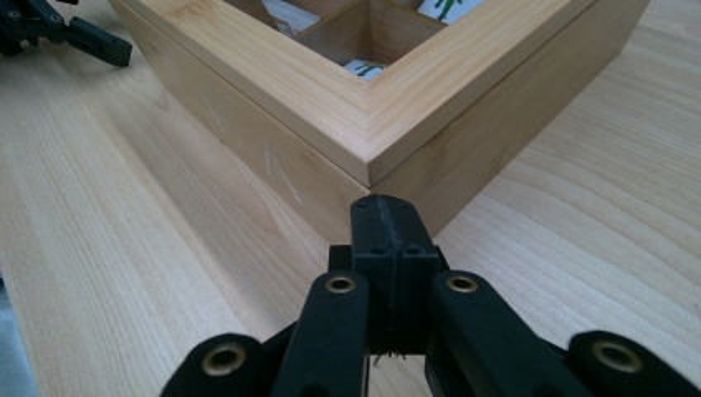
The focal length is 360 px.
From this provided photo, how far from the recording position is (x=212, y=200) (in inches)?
7.97

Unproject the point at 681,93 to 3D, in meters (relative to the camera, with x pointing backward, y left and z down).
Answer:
(-0.209, -0.194, -0.061)

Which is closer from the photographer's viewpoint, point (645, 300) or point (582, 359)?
point (582, 359)

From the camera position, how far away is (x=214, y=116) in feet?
0.654

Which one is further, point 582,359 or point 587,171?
point 587,171

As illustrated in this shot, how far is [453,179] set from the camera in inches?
5.85

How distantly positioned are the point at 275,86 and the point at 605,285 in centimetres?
15.7

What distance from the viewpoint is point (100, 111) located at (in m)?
0.264

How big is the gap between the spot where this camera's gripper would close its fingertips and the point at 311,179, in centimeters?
3.5

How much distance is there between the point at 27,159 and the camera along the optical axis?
24.2 centimetres

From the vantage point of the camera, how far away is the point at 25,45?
1.106ft

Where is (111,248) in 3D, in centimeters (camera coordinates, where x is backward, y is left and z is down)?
(-19.2, 12.8, 2.7)

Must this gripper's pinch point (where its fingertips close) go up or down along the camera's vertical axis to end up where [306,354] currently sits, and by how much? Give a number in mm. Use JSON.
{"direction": "down", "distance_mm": 16}

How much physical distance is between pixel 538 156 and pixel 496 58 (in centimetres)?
10.0

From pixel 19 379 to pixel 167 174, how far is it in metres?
0.117

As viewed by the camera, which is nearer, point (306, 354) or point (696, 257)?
point (306, 354)

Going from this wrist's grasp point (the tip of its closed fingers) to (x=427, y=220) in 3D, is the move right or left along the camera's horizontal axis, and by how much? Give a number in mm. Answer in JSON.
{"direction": "right", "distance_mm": 24}

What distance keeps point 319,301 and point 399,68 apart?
83 mm

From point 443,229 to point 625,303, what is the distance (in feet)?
0.260

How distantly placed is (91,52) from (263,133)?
9.50 inches

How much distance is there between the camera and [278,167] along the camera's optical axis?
164mm

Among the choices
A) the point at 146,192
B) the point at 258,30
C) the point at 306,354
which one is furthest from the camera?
the point at 146,192

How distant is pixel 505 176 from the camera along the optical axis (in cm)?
19.0

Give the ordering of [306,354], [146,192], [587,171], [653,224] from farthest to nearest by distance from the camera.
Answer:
[146,192]
[587,171]
[653,224]
[306,354]

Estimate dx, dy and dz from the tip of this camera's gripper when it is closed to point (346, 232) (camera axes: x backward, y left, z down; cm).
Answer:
(-2.9, 1.0, 0.7)

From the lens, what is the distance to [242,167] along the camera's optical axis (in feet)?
0.704

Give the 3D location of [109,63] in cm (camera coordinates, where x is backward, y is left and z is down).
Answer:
(-30.0, 20.2, -11.3)
